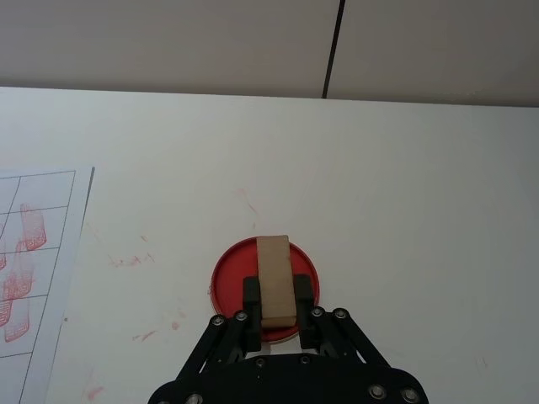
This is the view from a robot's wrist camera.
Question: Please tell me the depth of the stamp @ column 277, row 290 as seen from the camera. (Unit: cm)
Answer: 17.3 cm.

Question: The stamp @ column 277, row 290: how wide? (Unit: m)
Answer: 0.017 m.

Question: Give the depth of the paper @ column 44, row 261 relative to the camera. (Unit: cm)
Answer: 21.6 cm.

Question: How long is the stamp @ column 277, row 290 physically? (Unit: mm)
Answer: 49 mm.

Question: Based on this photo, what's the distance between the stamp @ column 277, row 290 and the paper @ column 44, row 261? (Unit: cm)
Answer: 15.8 cm.

